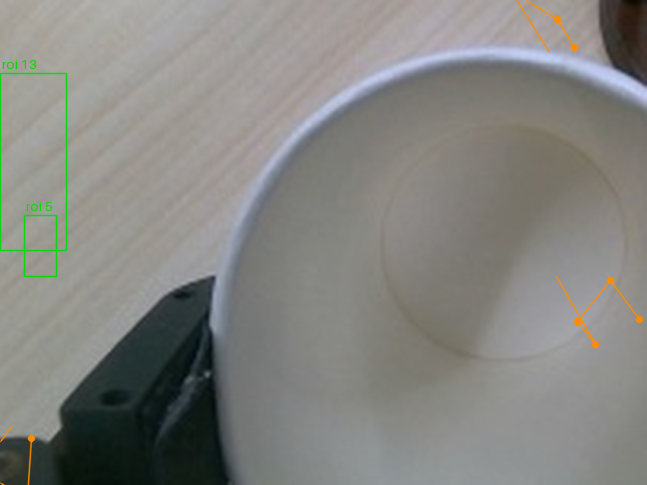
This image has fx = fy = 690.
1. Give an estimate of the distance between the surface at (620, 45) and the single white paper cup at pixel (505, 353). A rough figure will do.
about 5 inches
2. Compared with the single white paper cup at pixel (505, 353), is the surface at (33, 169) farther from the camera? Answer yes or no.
yes
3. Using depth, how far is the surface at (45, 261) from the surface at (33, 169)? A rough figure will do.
about 1 inch
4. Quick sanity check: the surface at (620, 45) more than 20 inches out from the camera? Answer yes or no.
no
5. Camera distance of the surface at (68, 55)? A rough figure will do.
about 9 inches
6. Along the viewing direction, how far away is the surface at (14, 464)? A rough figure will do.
about 3 inches
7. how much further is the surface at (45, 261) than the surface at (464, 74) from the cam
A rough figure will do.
about 5 inches
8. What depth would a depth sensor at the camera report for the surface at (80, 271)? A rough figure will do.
about 8 inches
